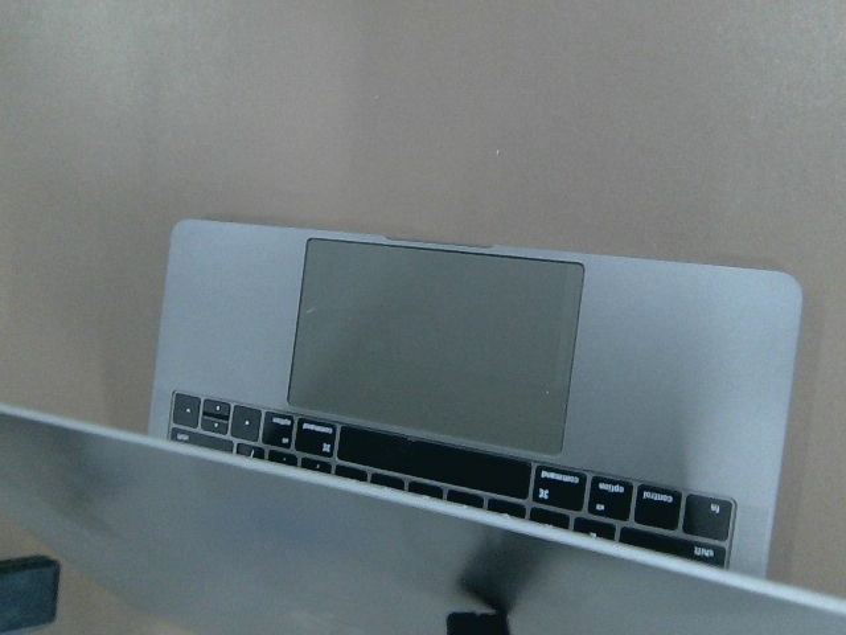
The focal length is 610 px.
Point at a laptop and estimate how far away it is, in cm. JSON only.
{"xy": [569, 393], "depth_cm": 26.8}
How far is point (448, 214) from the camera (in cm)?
29.4
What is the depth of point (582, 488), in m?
0.265
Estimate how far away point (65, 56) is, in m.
0.371
